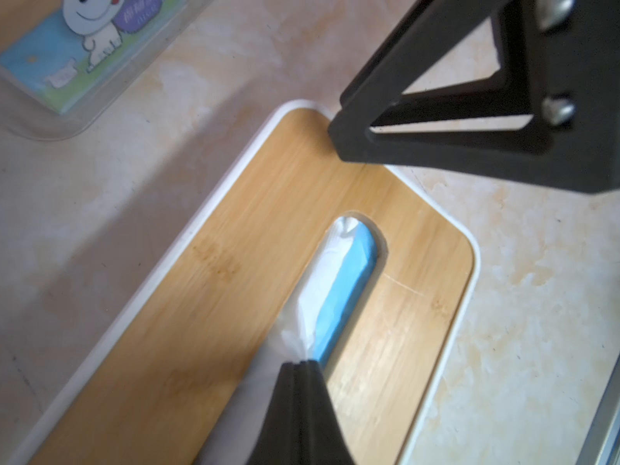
**Which is the closer of the two, pixel 479,166 or pixel 559,241? Format: JSON**
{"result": "pixel 479,166"}

**Need depth of the bamboo lid at 243,261 from the camera. (Unit: mm) Format: JSON**
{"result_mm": 96}

**How far is pixel 36,331 from where the picture was taken (mm)? Format: JSON**
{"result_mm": 124}

**Compared with pixel 22,373, is pixel 176,378 closer to the camera? Format: JSON**
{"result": true}

**does pixel 44,162 sit closer to the lens than pixel 305,217 does
Format: JSON**
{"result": false}

